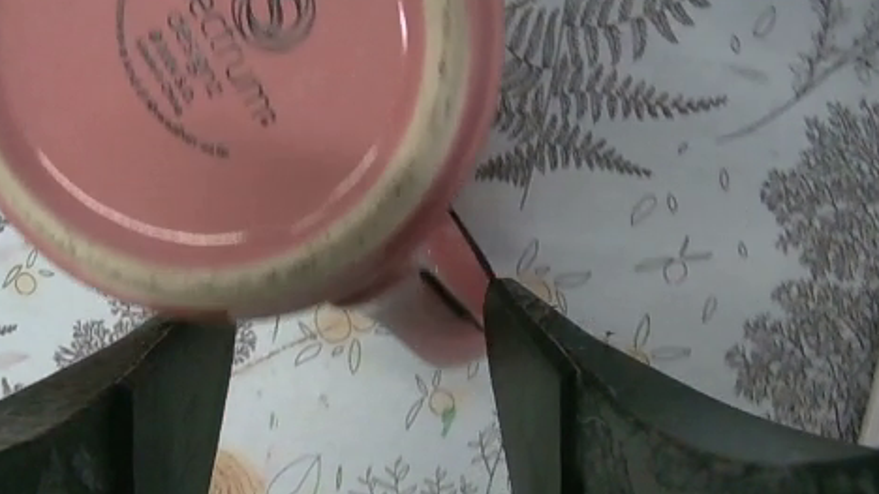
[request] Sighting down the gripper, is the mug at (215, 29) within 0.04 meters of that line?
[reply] No.
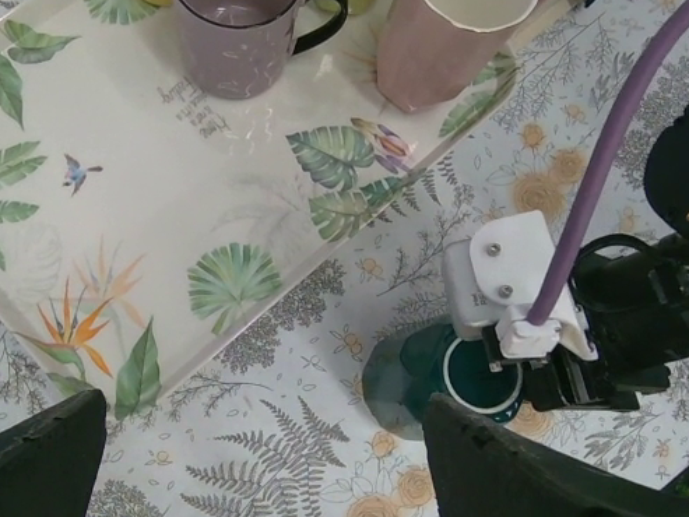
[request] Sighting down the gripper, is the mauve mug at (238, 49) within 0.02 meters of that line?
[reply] No.
